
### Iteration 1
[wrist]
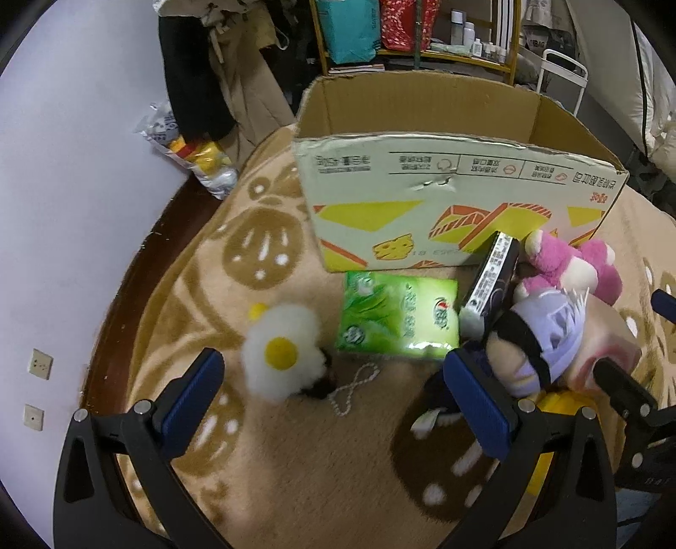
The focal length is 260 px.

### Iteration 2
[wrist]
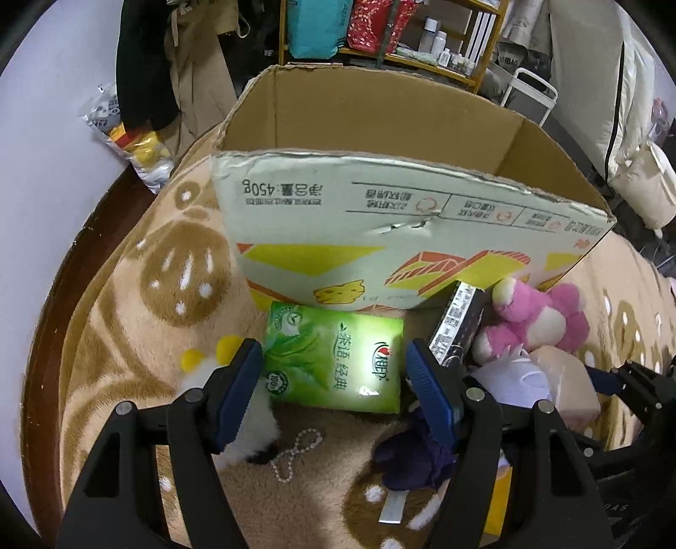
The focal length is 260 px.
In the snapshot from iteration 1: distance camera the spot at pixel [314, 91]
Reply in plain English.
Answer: The camera sees the spot at pixel [314, 91] at a depth of 169 mm.
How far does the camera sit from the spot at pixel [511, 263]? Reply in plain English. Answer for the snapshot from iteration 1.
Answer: The spot at pixel [511, 263] appears at a camera distance of 138 mm.
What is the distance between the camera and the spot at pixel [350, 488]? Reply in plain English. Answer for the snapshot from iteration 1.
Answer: The spot at pixel [350, 488] sits 127 mm from the camera.
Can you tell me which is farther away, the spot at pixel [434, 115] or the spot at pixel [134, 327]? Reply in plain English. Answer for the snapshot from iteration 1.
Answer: For the spot at pixel [434, 115] versus the spot at pixel [134, 327], the deeper object is the spot at pixel [134, 327].
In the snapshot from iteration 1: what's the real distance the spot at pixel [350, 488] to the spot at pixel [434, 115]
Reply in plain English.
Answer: From the spot at pixel [350, 488] to the spot at pixel [434, 115] it is 322 mm.
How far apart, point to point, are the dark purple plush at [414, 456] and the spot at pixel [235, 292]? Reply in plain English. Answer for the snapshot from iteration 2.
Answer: In the real scene, the dark purple plush at [414, 456] and the spot at pixel [235, 292] are separated by 157 mm, point to point.
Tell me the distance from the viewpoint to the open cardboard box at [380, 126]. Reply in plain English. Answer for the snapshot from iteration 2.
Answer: The open cardboard box at [380, 126] is at a depth of 195 mm.
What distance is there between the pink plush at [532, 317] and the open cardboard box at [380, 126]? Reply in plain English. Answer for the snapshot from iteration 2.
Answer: The vector from the pink plush at [532, 317] to the open cardboard box at [380, 126] has a length of 190 mm.
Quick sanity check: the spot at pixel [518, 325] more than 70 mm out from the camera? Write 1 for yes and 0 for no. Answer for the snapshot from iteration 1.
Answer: 1
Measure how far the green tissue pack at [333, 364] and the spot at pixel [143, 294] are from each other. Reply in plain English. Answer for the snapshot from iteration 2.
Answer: The 3D distance between the green tissue pack at [333, 364] and the spot at pixel [143, 294] comes to 165 mm.
